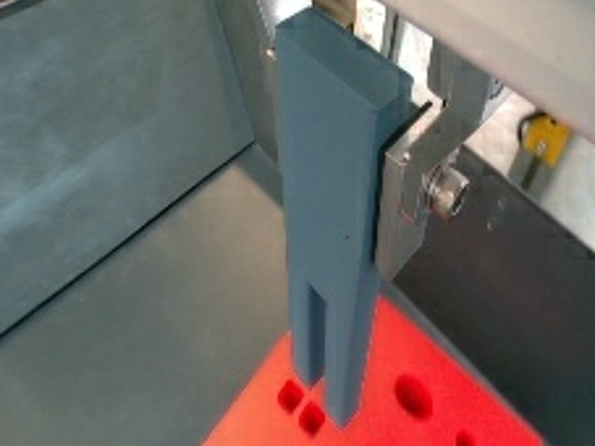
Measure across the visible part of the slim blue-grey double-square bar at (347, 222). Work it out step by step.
Real size ≈ 14.6 cm
Endpoints: (342, 29), (352, 412)
Size in the image = √((352 − 342)² + (412 − 29)²) = 383 px
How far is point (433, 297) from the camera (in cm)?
45.4
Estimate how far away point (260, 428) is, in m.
0.351
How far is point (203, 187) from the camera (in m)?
0.532
